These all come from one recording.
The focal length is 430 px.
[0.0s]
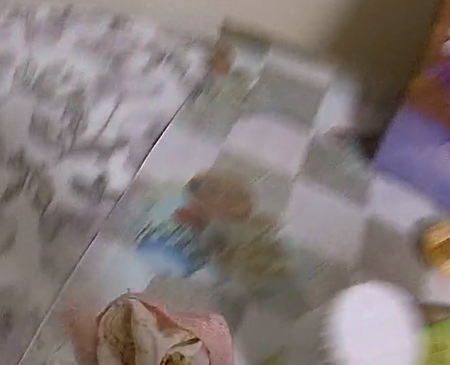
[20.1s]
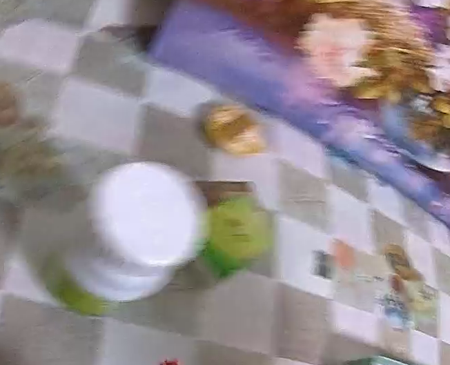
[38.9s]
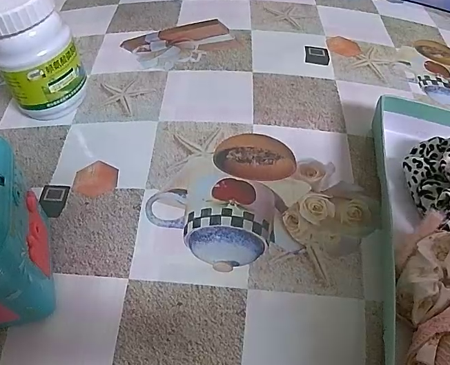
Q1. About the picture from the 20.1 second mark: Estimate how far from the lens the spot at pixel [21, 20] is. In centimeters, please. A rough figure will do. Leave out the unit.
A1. 33

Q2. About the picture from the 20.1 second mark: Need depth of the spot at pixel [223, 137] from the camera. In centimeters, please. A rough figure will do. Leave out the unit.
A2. 35

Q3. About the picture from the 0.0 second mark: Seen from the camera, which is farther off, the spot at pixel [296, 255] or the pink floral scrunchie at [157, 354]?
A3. spot at pixel [296, 255]

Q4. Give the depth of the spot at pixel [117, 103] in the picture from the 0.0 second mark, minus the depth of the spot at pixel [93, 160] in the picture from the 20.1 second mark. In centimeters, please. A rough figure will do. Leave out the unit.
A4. 8

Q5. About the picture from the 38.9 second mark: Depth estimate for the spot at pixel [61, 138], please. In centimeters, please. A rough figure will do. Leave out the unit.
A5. 29

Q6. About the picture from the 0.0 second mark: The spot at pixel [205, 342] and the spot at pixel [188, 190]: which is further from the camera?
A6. spot at pixel [188, 190]

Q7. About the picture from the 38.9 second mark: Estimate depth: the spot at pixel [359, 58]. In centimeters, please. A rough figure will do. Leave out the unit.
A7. 35

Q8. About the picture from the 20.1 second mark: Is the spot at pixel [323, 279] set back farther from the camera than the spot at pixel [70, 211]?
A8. yes

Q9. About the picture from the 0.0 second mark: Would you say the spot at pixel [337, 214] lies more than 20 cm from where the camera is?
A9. yes

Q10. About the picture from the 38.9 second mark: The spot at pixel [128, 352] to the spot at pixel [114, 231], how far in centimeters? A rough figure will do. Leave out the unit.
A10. 7

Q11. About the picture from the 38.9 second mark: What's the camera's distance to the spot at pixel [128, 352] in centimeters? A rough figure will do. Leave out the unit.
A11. 20

